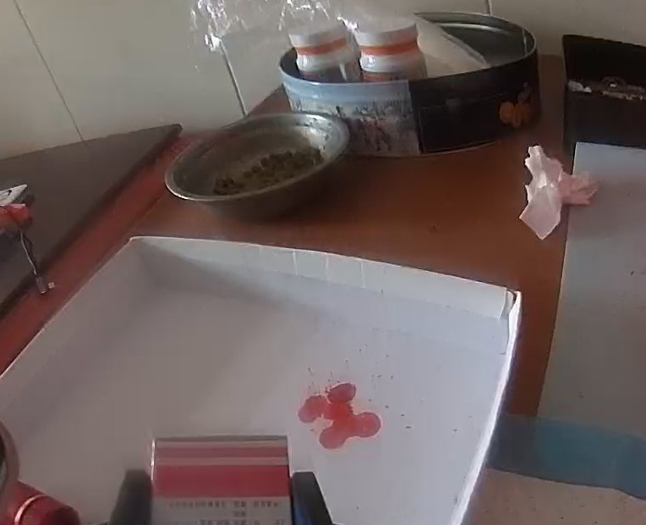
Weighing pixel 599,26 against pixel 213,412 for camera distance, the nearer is pixel 213,412.
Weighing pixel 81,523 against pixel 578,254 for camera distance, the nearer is pixel 81,523.
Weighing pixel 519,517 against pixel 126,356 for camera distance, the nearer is pixel 519,517.
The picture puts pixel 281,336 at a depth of 292 mm.
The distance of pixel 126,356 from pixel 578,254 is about 293 mm.
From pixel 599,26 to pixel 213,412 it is 602 mm.
